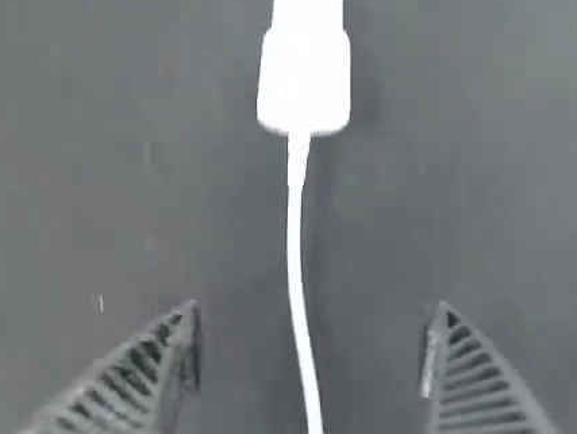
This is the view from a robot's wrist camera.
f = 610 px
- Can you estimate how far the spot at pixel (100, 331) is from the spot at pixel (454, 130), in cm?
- Approx. 11.7 centimetres
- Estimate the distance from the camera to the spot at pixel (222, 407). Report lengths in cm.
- Approx. 15.6 centimetres
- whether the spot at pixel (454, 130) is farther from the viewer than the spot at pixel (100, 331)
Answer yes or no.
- Yes
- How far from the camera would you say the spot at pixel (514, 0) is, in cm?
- Approx. 19.9 centimetres
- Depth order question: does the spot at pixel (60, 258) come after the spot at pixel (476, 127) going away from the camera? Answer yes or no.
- No
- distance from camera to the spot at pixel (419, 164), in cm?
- Approx. 18.3 centimetres
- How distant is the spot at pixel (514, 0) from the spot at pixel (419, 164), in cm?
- Approx. 6.3 centimetres
